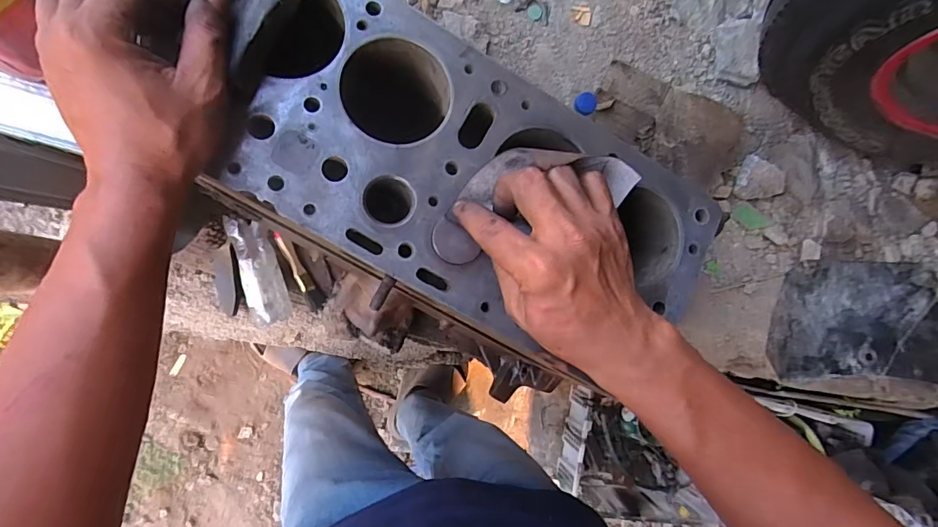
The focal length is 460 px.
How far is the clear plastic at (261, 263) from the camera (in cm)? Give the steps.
Opposite edges: (244, 220), (274, 323)
True size ≈ 18.1 cm
Size in the image = sqrt((274 - 244)^2 + (323 - 220)^2) = 107 px
Distance = focal length * true size / size in the image = 460 * 18.1 / 107 = 77.8 cm
